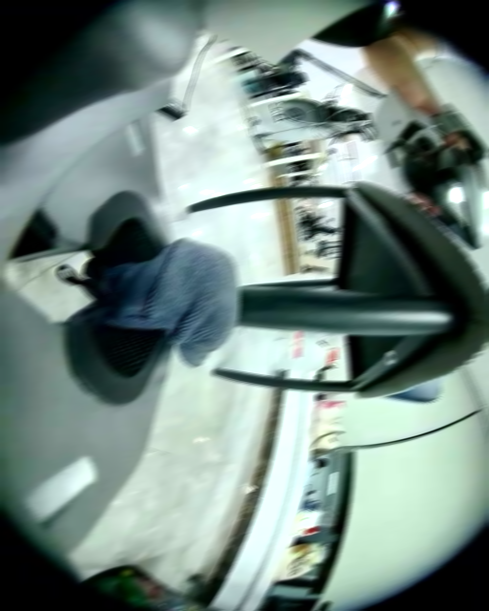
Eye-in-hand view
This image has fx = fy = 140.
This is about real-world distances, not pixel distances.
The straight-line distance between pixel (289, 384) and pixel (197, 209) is 52 cm.
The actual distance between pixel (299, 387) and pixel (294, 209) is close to 277 cm.
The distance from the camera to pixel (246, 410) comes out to 64 cm.
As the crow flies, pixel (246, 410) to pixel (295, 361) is 59 cm.
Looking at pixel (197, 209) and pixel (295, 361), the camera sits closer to pixel (197, 209).
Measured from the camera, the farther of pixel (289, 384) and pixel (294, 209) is pixel (294, 209).
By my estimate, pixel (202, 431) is 34 cm from the camera.
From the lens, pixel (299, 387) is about 32 cm away.
